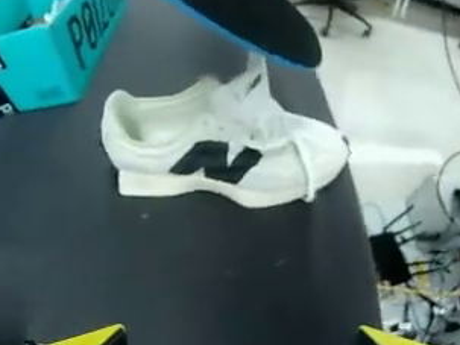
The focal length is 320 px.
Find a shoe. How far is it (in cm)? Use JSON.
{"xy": [217, 139], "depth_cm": 31.4}
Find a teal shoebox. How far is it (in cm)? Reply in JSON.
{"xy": [8, 64], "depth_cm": 35.5}
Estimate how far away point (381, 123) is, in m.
1.580
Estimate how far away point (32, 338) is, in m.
0.279
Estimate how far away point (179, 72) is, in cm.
50.3
